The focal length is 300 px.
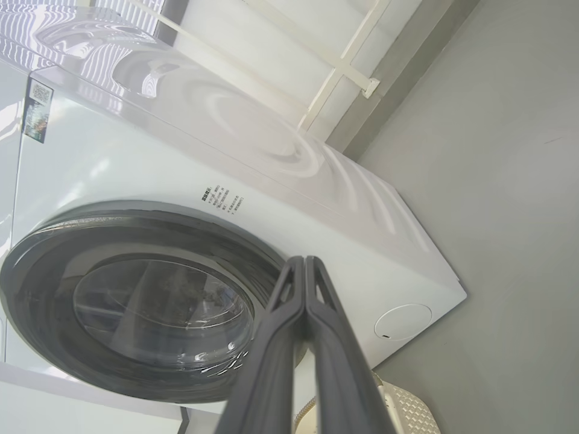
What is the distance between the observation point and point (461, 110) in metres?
0.799

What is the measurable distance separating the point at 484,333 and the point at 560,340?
4.30 inches

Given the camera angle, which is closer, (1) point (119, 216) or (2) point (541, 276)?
(1) point (119, 216)

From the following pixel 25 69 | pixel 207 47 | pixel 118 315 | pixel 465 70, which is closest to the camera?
pixel 25 69

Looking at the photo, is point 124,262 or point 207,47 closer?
point 124,262

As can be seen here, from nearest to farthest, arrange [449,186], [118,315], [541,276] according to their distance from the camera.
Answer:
[541,276]
[118,315]
[449,186]

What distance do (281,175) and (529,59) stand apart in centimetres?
66.5

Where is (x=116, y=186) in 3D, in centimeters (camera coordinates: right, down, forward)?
(-21.1, -3.7, 36.4)

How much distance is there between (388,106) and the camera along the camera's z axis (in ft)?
3.598

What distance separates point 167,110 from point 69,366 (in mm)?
475

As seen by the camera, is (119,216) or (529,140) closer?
(119,216)

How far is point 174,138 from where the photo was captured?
0.365m

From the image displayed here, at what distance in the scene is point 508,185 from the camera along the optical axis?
0.571m

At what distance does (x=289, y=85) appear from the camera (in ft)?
4.039

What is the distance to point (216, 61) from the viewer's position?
3.879ft

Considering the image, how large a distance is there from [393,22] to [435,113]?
0.522 m

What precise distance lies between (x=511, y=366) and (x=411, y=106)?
86.3cm

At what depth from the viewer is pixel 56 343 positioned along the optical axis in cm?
47.5

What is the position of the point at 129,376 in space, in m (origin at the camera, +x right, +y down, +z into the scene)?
(-0.317, 0.314, 0.556)

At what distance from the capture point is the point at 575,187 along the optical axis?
0.458m

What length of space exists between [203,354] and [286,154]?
0.427 meters

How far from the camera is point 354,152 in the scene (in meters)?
1.178

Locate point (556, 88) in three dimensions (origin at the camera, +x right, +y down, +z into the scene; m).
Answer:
(0.526, -0.255, 0.574)
